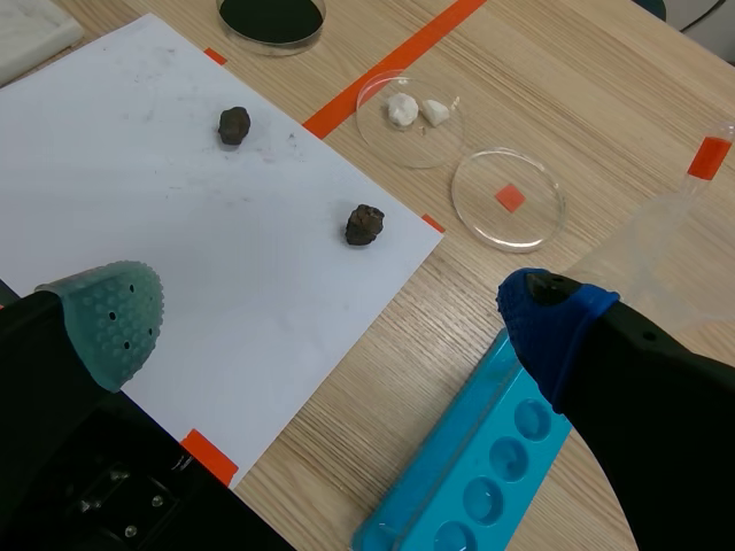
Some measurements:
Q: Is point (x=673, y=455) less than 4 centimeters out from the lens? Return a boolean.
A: false
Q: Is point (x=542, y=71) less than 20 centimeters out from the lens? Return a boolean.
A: false
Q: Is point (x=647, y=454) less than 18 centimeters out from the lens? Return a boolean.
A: true
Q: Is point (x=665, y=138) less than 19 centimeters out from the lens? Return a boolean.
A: false
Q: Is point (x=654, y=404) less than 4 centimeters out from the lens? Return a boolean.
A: false
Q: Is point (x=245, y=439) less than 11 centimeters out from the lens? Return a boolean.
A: false
